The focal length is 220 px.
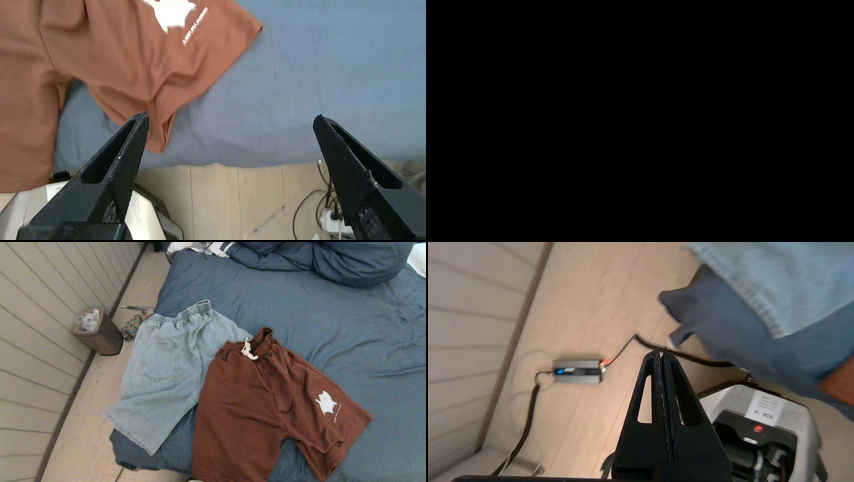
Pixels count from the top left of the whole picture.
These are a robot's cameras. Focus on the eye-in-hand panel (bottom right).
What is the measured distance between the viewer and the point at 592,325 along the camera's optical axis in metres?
1.12

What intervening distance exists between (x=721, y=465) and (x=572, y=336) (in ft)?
3.79

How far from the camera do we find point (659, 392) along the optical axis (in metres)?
0.10

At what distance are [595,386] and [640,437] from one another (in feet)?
3.50

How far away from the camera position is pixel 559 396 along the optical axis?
114.2cm

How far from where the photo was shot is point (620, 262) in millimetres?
1101

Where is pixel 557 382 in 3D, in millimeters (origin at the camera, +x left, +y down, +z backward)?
(444, 90, -1146)

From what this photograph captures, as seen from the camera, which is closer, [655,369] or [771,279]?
[655,369]

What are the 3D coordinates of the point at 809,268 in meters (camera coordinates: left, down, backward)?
(-0.260, -0.147, -0.332)

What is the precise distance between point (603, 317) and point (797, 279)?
89.8cm

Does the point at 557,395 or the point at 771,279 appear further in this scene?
the point at 557,395

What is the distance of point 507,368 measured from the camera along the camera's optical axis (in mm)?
1179

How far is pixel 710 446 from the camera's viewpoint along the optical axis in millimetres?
73

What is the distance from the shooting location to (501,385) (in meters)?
1.18

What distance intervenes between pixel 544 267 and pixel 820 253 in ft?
4.01

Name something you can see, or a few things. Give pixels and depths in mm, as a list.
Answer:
- power brick (578,371): 1061 mm
- denim hem (760,286): 357 mm

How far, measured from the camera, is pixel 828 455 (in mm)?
928

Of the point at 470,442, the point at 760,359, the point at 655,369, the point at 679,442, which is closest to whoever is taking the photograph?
the point at 679,442
